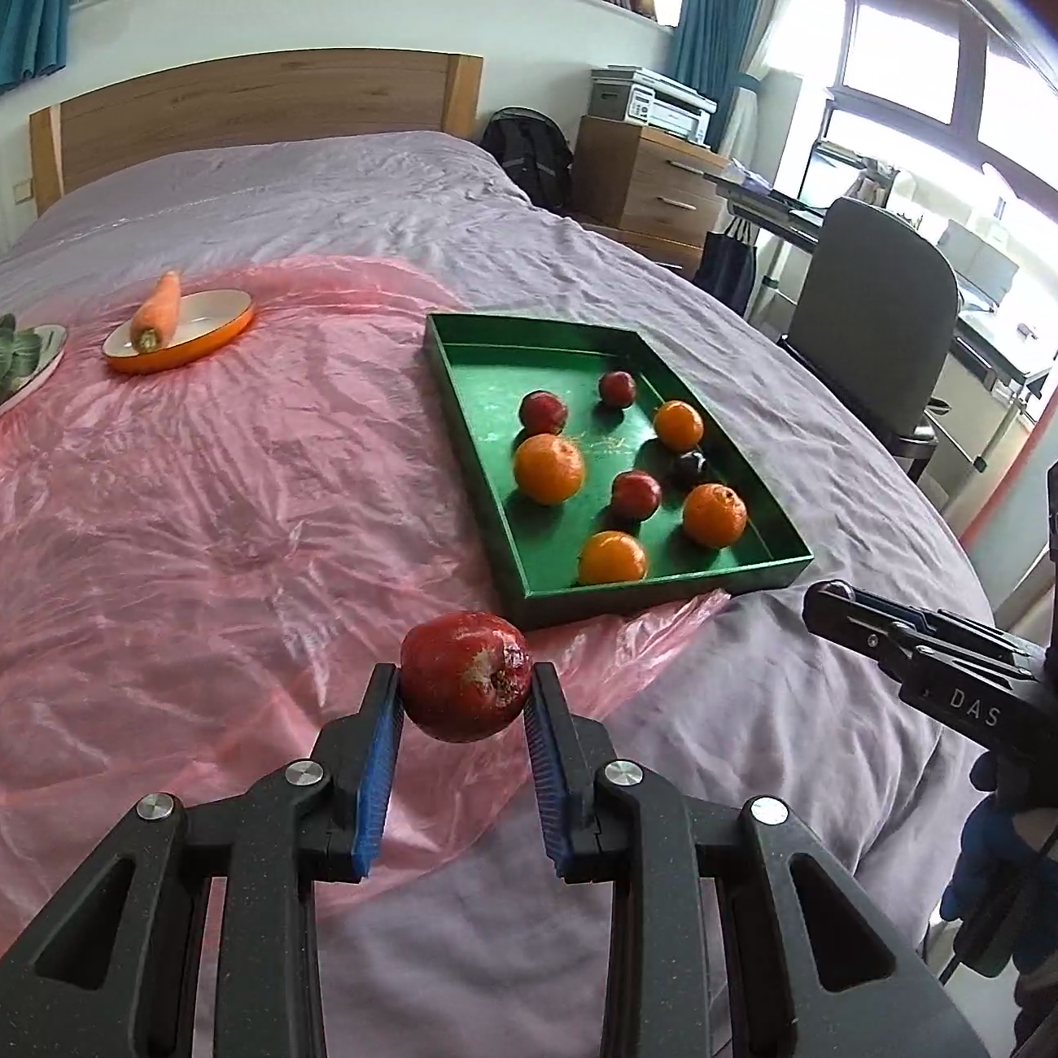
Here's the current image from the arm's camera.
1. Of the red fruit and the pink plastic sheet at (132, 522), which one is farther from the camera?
The pink plastic sheet is the farther one.
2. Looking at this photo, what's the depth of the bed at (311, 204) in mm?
805 millimetres from the camera.
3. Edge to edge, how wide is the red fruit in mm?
29 millimetres wide.
